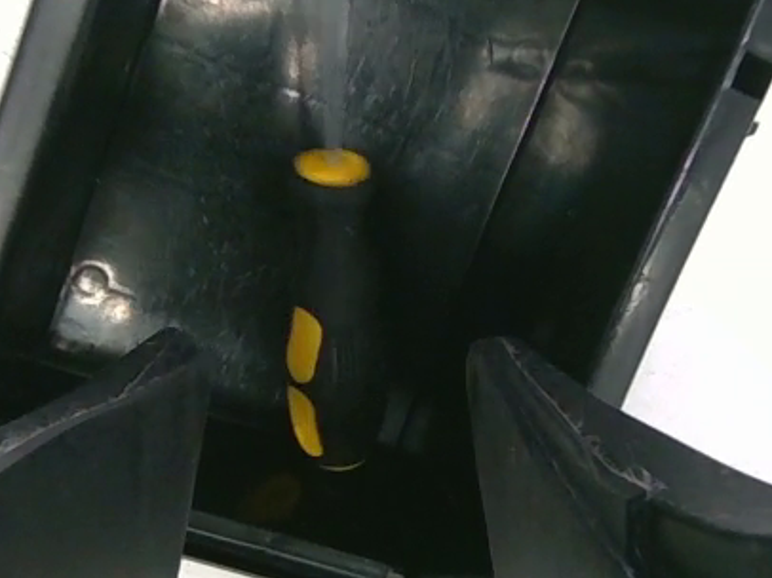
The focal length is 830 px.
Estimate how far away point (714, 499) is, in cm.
7.3
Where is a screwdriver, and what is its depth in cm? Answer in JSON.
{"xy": [331, 350], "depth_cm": 19.0}
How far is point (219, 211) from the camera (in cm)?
20.8
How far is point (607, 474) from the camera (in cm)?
8.1
